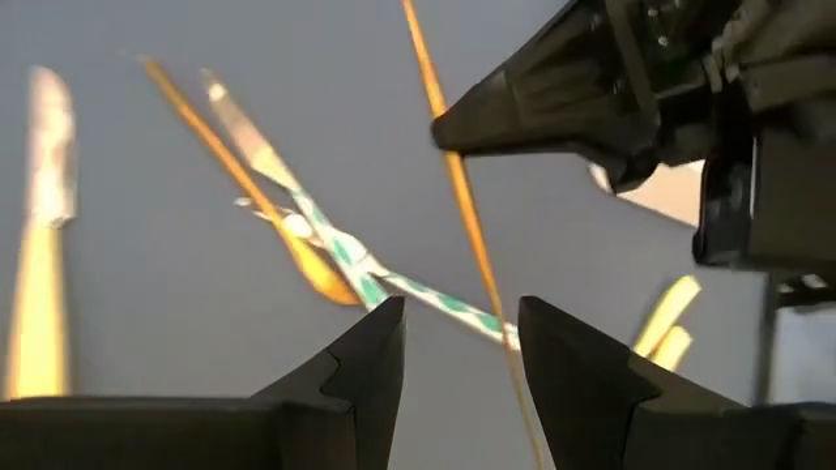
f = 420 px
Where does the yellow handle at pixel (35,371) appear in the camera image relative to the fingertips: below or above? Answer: Below.
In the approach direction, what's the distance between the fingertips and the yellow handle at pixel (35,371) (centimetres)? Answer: Roughly 7.4 cm.
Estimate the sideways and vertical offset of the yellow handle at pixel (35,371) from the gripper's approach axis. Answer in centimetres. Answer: Left 20.0 cm and down 7.6 cm.
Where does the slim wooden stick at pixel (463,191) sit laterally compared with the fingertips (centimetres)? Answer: Right 2.3 cm.
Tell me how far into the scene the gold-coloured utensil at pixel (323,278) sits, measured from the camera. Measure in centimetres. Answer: Roughly 28.3 cm.
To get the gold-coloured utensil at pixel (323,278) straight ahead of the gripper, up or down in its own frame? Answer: Down.
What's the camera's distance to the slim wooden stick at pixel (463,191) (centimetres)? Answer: Roughly 34.9 cm.
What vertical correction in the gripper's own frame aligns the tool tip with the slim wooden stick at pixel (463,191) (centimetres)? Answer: Down 2.7 cm.
